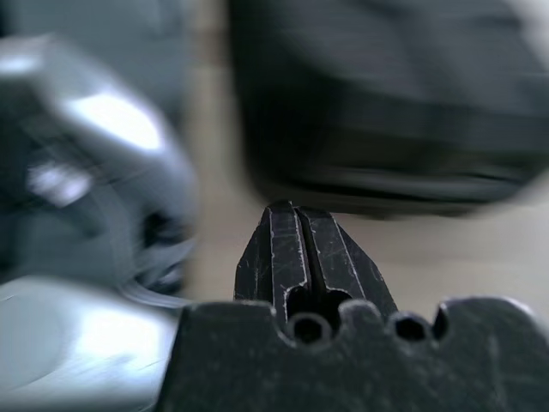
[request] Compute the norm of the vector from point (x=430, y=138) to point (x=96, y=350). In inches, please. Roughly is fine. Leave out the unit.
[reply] 11
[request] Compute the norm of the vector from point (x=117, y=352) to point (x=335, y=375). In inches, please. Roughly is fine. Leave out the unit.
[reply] 11
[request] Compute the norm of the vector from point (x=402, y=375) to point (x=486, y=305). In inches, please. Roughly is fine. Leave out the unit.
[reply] 1
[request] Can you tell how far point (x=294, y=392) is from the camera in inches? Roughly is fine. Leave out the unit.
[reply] 2
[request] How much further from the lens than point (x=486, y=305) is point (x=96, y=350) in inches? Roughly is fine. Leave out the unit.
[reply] 8
